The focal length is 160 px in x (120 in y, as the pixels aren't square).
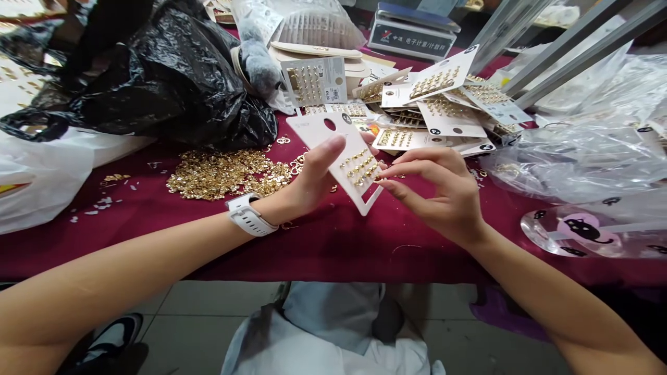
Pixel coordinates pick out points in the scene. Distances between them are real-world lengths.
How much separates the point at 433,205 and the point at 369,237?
9.6 centimetres

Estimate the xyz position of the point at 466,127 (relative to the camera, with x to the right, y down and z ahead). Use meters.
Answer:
(0.183, -0.112, 0.233)

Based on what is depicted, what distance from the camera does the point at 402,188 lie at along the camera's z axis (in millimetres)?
141

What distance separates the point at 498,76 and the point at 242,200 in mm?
654

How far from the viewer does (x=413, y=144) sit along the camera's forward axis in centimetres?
25.9

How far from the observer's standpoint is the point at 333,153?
0.099 meters

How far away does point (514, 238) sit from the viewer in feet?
0.760

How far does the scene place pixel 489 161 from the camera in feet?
0.950

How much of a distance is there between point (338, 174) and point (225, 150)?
199 mm

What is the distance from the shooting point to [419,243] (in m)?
0.204

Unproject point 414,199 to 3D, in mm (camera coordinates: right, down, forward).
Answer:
(66, 14, 141)

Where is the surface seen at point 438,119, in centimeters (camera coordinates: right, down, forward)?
(14.5, -13.1, 23.7)

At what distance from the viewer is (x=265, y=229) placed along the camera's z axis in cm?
14.5

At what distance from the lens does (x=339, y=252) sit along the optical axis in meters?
0.187

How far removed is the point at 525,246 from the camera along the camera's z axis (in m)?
0.228
